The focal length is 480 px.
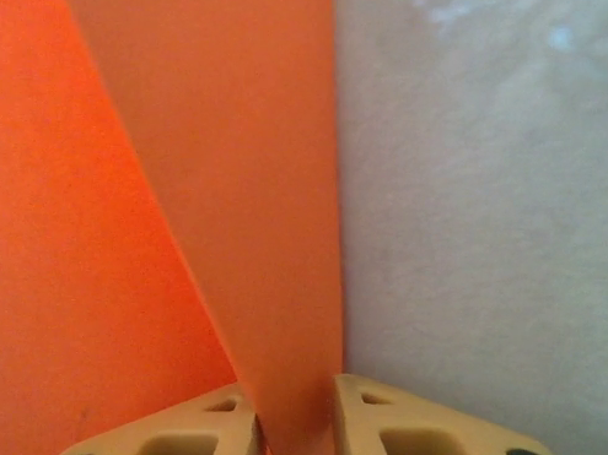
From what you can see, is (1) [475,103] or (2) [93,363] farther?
(2) [93,363]

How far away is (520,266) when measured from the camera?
0.252 ft

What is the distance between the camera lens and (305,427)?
0.296 feet

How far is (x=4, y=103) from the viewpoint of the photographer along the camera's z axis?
4.16 inches

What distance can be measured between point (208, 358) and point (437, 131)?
7.0cm

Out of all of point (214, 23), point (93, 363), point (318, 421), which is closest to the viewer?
point (214, 23)

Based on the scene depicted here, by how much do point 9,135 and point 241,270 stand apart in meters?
0.070

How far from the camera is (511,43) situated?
0.071m

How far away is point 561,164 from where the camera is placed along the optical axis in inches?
2.76

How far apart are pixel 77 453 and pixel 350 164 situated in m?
0.064

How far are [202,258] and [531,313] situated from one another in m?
0.053

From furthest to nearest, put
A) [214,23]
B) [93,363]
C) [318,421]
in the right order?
[93,363] > [318,421] > [214,23]

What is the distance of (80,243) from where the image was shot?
10.9cm

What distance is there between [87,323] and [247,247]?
0.058 metres

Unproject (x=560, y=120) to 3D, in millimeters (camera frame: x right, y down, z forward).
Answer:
(37, -15, 69)

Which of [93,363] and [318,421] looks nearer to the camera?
[318,421]

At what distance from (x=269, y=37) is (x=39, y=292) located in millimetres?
82

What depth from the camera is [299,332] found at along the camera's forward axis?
0.087 m

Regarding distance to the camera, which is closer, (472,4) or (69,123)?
(472,4)

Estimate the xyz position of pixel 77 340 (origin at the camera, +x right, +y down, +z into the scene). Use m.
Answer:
(-0.054, 0.027, 0.114)

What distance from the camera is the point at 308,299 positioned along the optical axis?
0.291 feet

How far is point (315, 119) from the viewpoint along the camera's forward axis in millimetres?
87

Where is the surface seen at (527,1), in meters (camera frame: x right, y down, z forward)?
(0.032, -0.032, 0.068)
